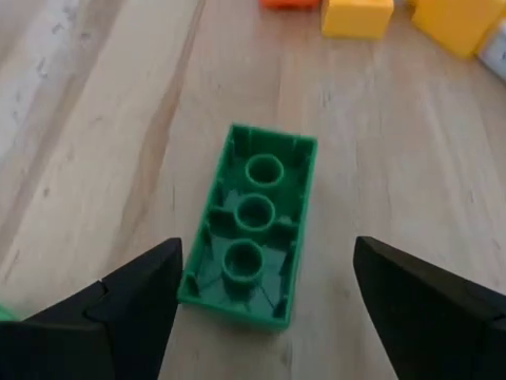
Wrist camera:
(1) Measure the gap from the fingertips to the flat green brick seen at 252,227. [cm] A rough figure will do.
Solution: About 1 cm.
